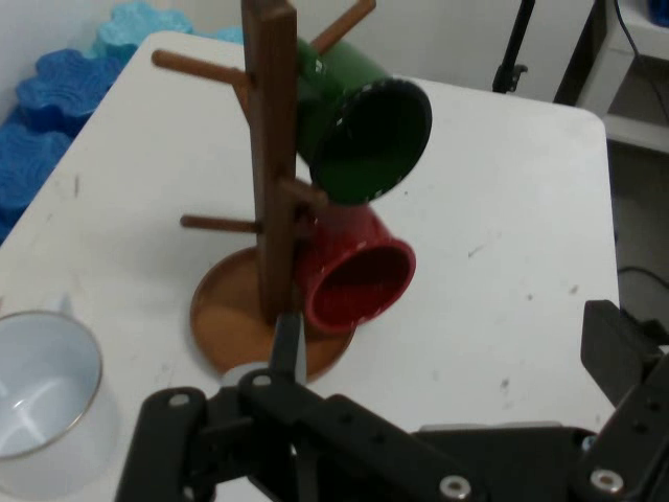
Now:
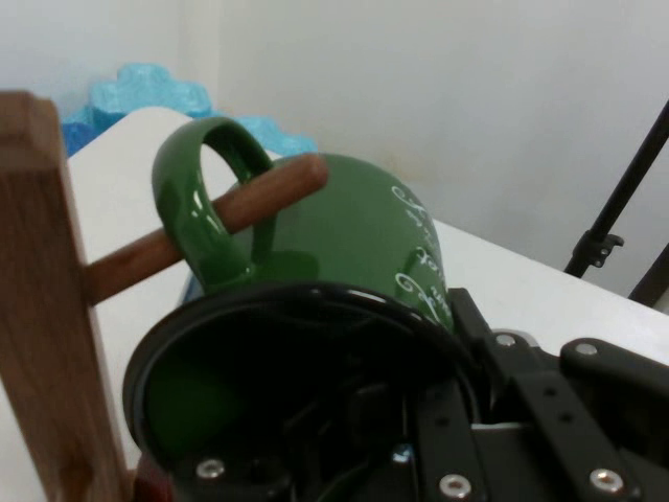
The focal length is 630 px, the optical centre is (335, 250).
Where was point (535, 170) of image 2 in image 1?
[454, 32]
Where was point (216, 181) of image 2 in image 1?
hidden
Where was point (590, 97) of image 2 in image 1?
out of view
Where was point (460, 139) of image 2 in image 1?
[389, 17]
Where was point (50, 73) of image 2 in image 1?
[62, 23]
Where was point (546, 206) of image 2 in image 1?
[468, 60]
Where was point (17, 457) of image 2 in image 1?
[173, 263]
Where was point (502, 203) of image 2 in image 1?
[432, 66]
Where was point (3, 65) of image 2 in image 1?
[32, 22]
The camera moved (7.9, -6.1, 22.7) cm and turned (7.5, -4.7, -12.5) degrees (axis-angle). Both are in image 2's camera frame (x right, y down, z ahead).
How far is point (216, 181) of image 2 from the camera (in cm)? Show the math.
Match in image 1: hidden, so can't triangulate
Depth ~ 58.5 cm
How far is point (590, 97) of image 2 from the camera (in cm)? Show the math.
Match in image 1: out of view, so can't triangulate
Depth ~ 88.6 cm
